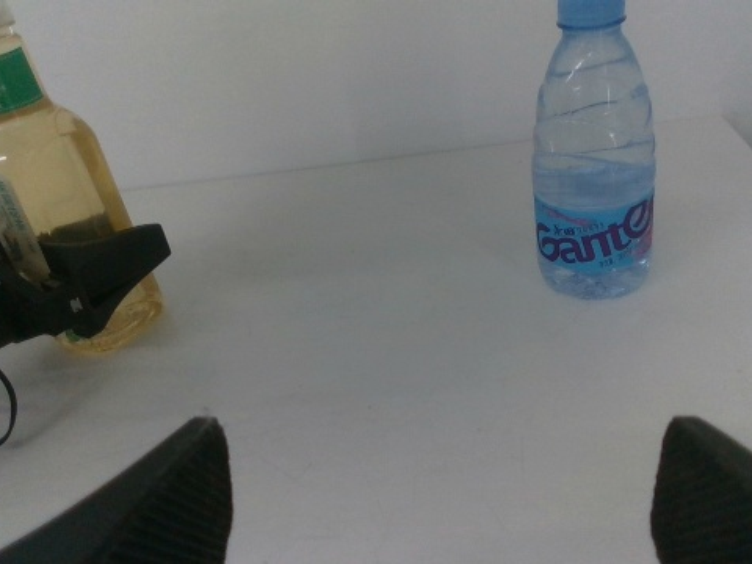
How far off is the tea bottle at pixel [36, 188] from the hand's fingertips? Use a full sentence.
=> The distance separating the tea bottle at pixel [36, 188] from the fingertips is 13.1 in.
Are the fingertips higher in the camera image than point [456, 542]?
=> Yes.
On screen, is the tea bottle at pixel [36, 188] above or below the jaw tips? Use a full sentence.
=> In the photo, the tea bottle at pixel [36, 188] is above the jaw tips.
